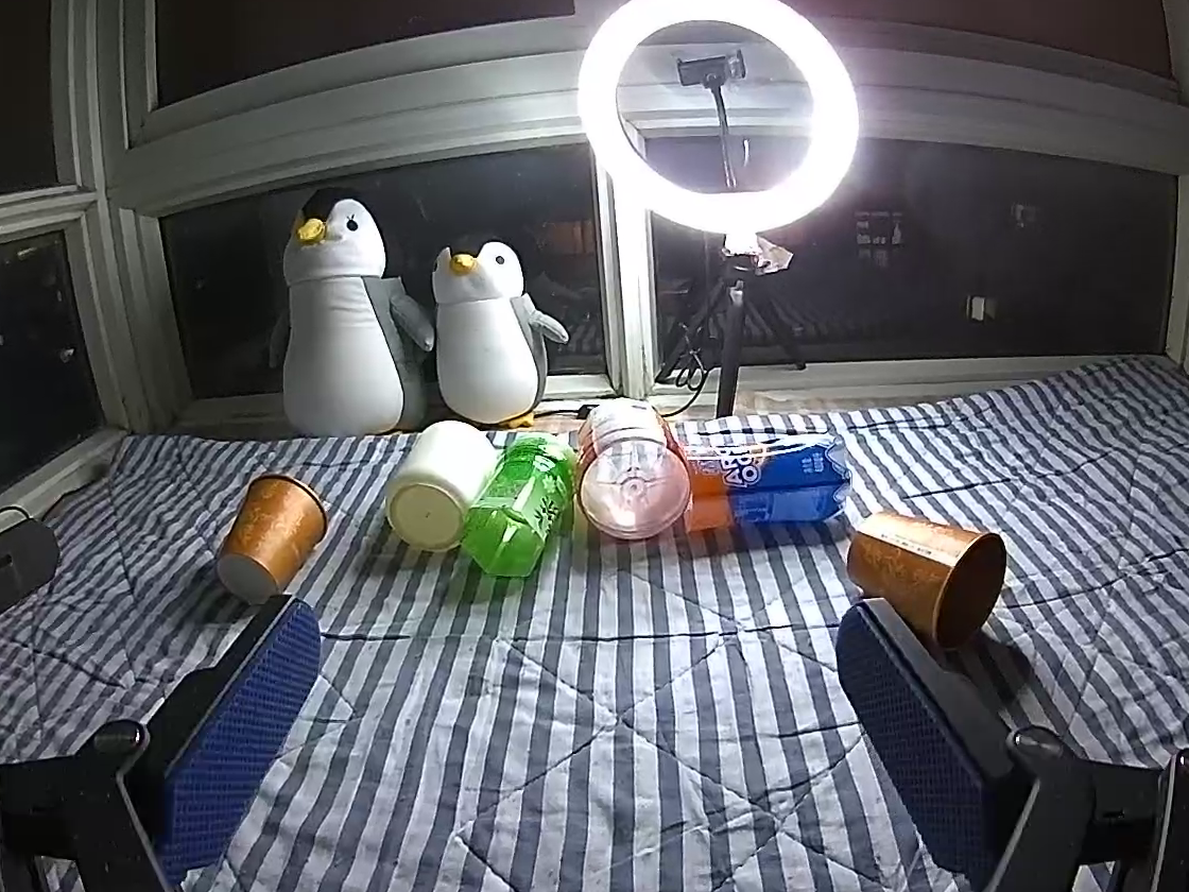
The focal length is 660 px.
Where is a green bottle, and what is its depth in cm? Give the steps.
Position in the image: (510, 525)
Edges: (485, 487), (557, 525)
Span in pixels = √((557 − 485)² + (525 − 487)²) = 81 px
Actual span ≈ 5.9 cm
Distance = focal length × actual span ÷ span in pixels = 660 × 5.9 ÷ 81 = 48.1 cm
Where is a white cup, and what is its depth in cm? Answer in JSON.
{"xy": [445, 473], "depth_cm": 49.2}
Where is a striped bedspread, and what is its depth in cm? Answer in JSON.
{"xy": [586, 808], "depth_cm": 27.3}
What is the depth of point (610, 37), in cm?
53.3
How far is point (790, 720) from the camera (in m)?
0.31
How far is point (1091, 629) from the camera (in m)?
0.31
